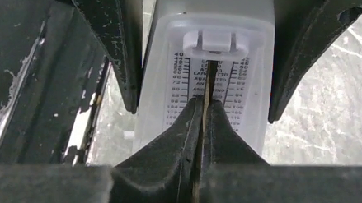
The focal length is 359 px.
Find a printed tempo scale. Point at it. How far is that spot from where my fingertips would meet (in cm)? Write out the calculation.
Where the fingertips would meet: at (205, 108), depth ≈ 14.9 cm
Printed tempo scale: at (181, 86), depth ≈ 13.8 cm
Forward = object depth − fingertip depth = 13.8 − 14.9 = -1.1 cm
Right of the fingertips ≈ -0.9 cm
Down from the fingertips ≈ -1.0 cm
Distance = √(forward² + right² + down²) = √((-1.1)² + (-0.9)² + (-1.0)²) = 1.7 cm
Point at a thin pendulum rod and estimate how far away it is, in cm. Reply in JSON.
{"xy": [212, 74], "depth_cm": 13.2}
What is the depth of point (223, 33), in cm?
11.6
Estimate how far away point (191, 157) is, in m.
0.09
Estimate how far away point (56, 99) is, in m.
0.30
